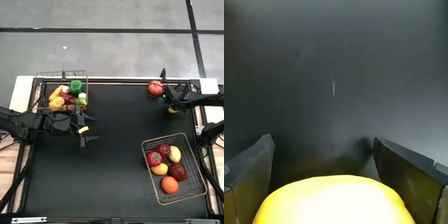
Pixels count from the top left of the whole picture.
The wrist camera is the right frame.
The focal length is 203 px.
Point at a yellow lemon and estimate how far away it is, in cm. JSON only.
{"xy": [332, 199], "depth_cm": 7.0}
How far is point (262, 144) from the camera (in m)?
0.094
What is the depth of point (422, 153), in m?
0.116
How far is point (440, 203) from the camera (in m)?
0.061
